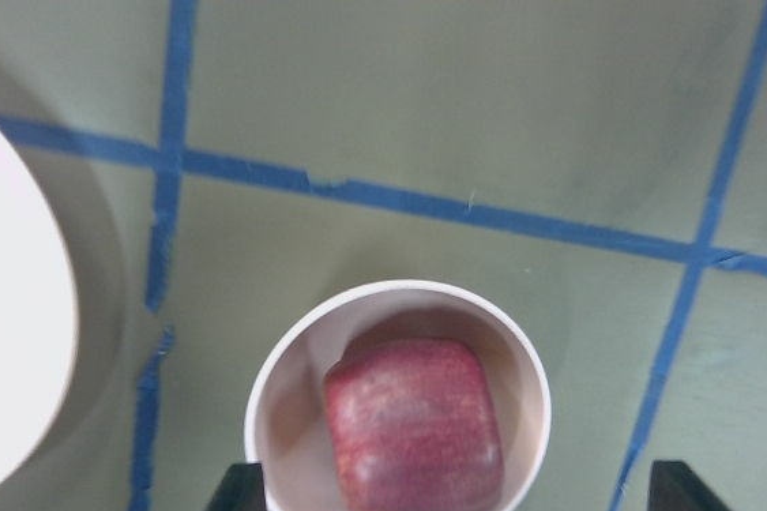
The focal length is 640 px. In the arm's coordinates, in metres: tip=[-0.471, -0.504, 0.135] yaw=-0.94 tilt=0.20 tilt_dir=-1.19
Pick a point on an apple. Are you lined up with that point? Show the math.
Apple: pixel (408, 401)
Spot straight below the gripper: (403, 378)
Error right in the picture ~ 0.000 m
Error up in the picture ~ -0.008 m
Picture right, in the arm's axes = (cos(yaw), sin(yaw)) = (cos(-0.94), sin(-0.94)) = (0.590, -0.808)
Picture up, in the arm's axes = (-sin(yaw), cos(yaw)) = (0.808, 0.590)
Move = error right * picture right + error up * picture up = 0.000 * (0.590, -0.808) + (-0.008) * (0.808, 0.590) = (-0.006, -0.005) m
Goal = tip + move = (-0.471, -0.504) + (-0.006, -0.005) = (-0.477, -0.509) m
Length of the move = sqrt((-0.006)**2 + (-0.005)**2) = 0.008 m
Lined up (within 0.02 m)? 0.008 < 0.02, so yes
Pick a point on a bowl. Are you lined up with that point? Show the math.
Bowl: pixel (286, 436)
Spot straight below the gripper: (403, 378)
Error right in the picture ~ -0.044 m
Error up in the picture ~ -0.032 m
Picture right, in the arm's axes = (cos(yaw), sin(yaw)) = (cos(-0.94), sin(-0.94)) = (0.590, -0.808)
Picture up, in the arm's axes = (-sin(yaw), cos(yaw)) = (0.808, 0.590)
Move = error right * picture right + error up * picture up = -0.044 * (0.590, -0.808) + (-0.032) * (0.808, 0.590) = (-0.052, 0.017) m
Goal = tip + move = (-0.471, -0.504) + (-0.052, 0.017) = (-0.523, -0.487) m
Length of the move = sqrt((-0.052)**2 + 0.017**2) = 0.055 m
Lined up (within 0.02 m)? 0.055 >= 0.02, so no
